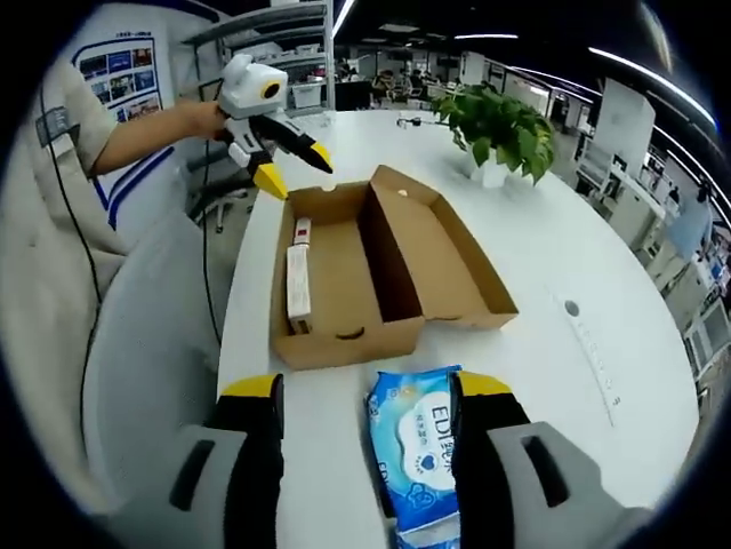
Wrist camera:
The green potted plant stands 265 mm high.
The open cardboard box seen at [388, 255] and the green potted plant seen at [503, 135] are 462 mm apart.
